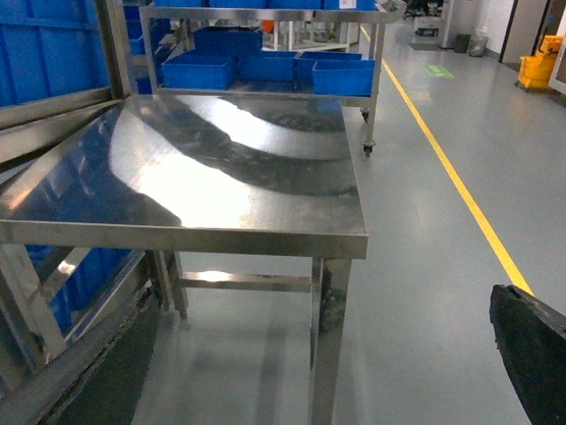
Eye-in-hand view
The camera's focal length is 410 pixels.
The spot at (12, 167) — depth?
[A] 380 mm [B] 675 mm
[B] 675 mm
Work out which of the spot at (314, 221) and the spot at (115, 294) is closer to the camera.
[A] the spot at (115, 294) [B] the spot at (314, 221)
[B] the spot at (314, 221)
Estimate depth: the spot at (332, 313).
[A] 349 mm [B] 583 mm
[B] 583 mm
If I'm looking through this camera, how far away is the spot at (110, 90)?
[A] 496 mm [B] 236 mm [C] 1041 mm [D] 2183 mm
[C] 1041 mm
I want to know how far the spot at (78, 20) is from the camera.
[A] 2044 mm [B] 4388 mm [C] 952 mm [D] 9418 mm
[C] 952 mm
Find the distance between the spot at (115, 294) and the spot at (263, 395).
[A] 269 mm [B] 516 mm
[B] 516 mm
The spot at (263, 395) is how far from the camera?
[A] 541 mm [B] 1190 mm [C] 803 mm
[B] 1190 mm
